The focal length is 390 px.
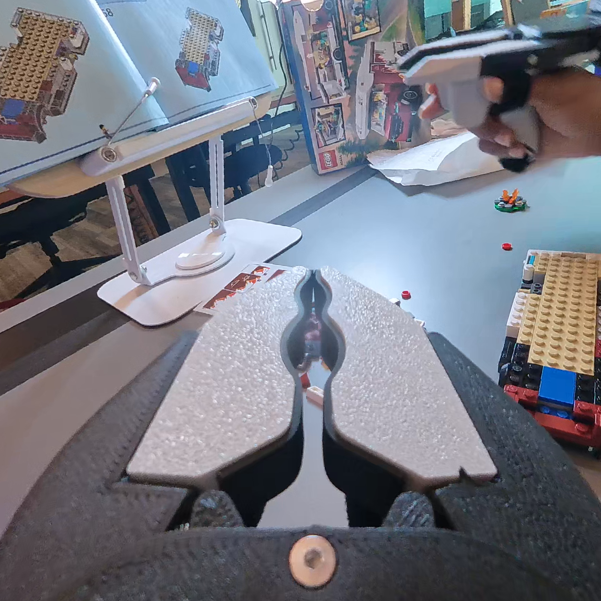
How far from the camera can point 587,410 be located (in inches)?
7.29

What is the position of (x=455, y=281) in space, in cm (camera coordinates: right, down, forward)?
(13.9, -1.7, 33.9)

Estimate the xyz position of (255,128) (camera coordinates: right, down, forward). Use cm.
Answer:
(-23.7, -92.2, 206.1)

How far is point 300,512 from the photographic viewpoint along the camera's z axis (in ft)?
0.664

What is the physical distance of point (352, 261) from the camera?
16.17 inches

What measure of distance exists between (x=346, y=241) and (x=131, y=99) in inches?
9.95

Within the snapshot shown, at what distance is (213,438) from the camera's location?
7.1 cm

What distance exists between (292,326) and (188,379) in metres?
0.029

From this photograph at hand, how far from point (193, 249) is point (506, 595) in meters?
0.498

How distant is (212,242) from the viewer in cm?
51.6

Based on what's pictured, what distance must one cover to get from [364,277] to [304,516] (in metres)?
0.233

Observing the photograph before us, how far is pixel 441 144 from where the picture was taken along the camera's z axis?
541mm

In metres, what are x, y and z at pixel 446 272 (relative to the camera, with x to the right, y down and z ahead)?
(0.136, -0.026, 0.352)

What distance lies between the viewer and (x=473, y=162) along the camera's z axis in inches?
20.41

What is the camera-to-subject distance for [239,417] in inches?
2.92

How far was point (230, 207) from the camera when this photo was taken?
66.0 centimetres

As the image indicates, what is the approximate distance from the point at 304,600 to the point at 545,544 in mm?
36
